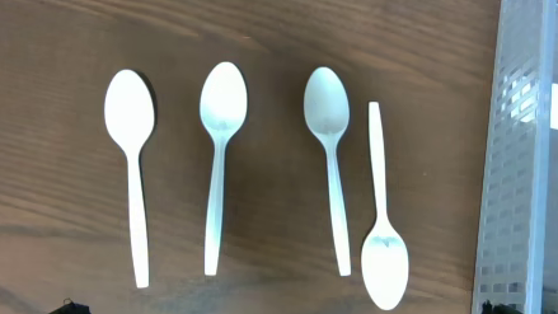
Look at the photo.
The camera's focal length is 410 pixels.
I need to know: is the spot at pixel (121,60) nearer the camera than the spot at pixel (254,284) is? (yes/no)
No.
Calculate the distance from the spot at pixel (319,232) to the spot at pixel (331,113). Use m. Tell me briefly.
Around 0.097 metres, point to point.
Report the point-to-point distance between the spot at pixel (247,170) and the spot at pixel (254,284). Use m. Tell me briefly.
About 0.088 metres apart.
